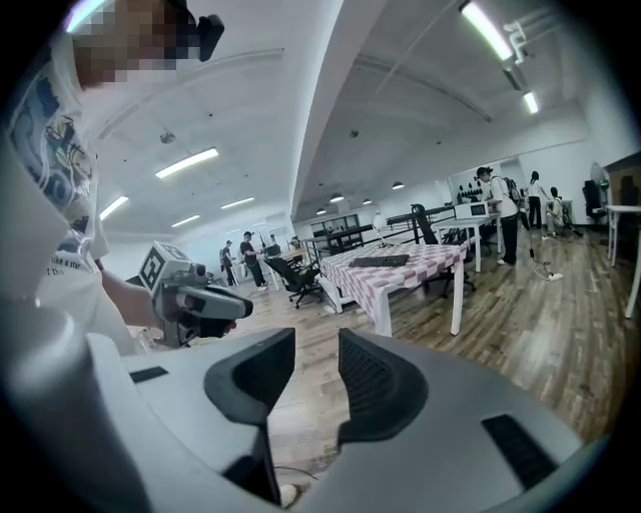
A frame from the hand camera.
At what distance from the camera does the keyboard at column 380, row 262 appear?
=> ~3.3 feet
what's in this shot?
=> A fisheye view past two black gripper jaws into a large room with a wood-look floor, where people are standing around tables and office chairs.
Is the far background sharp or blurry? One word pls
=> Blurry
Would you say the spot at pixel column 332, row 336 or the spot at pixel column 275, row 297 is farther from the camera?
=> the spot at pixel column 275, row 297
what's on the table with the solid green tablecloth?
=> The tablecloth is actually pink and white checked, and there's a dark keyboard-like object on it.
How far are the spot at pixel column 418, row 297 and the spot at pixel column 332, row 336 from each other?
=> ~4.1 feet
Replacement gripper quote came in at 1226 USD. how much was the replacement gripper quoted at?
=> It was quoted at 1226 USD.
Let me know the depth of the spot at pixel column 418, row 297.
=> ~5.8 feet
